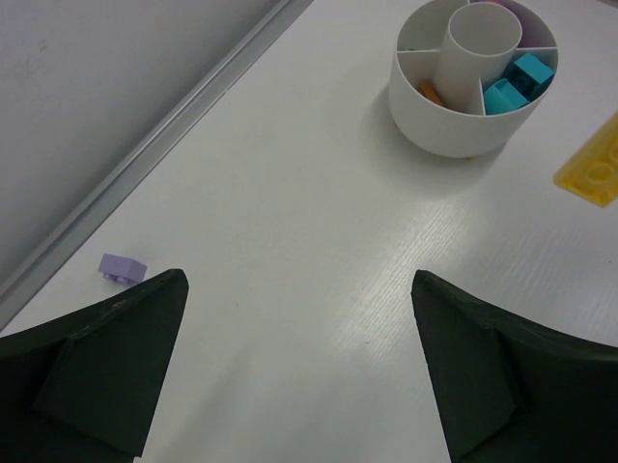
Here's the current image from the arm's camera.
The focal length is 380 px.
Toward the purple lego near (x=126, y=270): must the long yellow lego near (x=589, y=176) shift left or right in the frame?
1. right
2. left
2. left
Take the long yellow lego near (x=589, y=176) as the reference point: in the frame, is the purple lego near (x=126, y=270) up or down from it?
1. up
2. down
2. down
Would the fingertips overshoot the long yellow lego near (x=589, y=176) if the gripper advanced 0.1 m?
1. Yes
2. No
2. No
